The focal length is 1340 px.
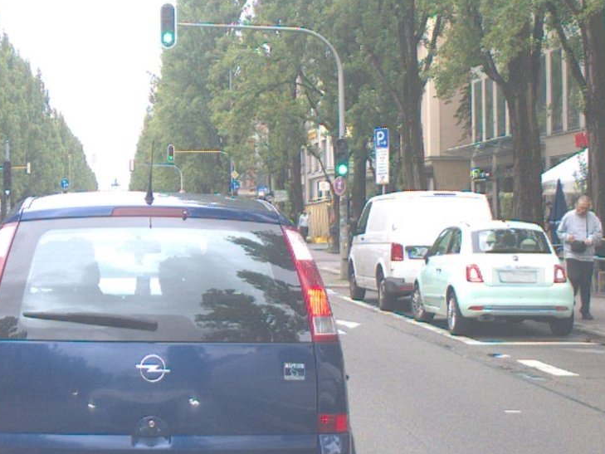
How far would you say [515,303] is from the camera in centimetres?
1814

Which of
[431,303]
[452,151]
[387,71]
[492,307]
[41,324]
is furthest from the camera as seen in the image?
[452,151]

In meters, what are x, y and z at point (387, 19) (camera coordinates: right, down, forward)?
(2.79, -6.55, 44.89)

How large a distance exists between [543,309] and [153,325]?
45.4 ft

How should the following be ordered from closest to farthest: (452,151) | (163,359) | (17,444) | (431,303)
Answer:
(163,359), (17,444), (431,303), (452,151)

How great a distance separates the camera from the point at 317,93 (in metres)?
61.5

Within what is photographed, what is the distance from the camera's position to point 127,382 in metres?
4.84

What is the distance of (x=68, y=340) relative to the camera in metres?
4.95

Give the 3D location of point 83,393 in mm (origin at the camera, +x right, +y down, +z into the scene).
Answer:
(-805, 587, 4884)

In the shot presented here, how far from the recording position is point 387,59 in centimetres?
4492

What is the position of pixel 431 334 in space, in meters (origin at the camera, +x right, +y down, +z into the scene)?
(1.72, 1.37, 18.28)

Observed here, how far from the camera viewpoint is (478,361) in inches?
585

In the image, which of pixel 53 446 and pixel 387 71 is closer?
pixel 53 446

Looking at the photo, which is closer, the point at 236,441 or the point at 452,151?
the point at 236,441

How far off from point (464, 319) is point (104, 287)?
12.4 m

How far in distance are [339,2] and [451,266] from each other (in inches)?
1119

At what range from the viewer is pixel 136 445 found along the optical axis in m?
4.83

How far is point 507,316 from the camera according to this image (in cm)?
1894

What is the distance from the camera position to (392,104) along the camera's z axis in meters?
46.1

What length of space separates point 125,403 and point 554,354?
11467 mm

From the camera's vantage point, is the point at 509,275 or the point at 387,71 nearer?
the point at 509,275

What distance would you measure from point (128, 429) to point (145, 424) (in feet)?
0.22

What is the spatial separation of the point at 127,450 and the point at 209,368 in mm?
427
